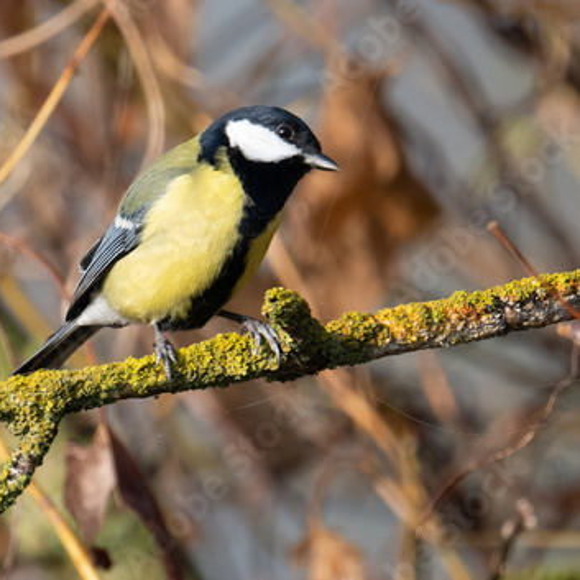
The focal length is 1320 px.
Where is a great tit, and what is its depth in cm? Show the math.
Position in the image: (191, 235)
Opposite edges: (27, 373), (299, 120)
Span in the image = √((299 - 27)² + (373 - 120)²) = 371 px
Physical span ≈ 11.8 cm
Depth = focal length × physical span / span in the image = 1320 × 11.8 / 371 = 42.0 cm
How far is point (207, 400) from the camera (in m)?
0.590
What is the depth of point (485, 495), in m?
0.539
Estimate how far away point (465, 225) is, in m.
0.561
